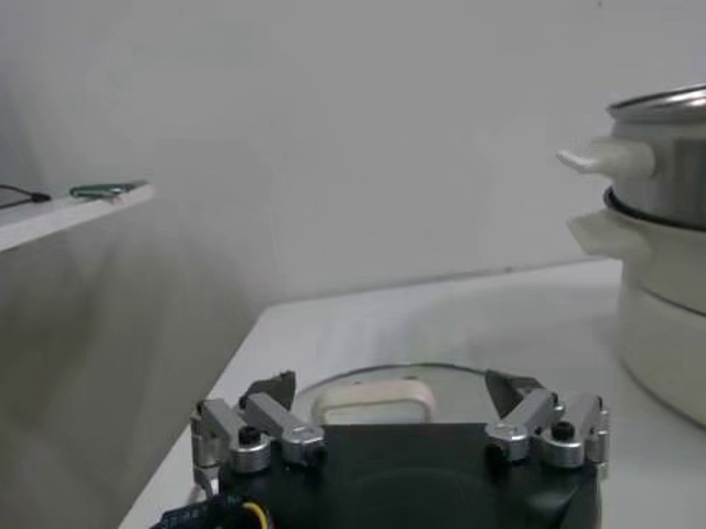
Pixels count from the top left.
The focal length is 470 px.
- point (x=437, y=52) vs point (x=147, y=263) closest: Point (x=437, y=52)
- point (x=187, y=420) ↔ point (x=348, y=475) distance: 0.756 m
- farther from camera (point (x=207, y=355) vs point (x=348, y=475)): Point (x=207, y=355)
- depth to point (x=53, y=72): 0.670 m
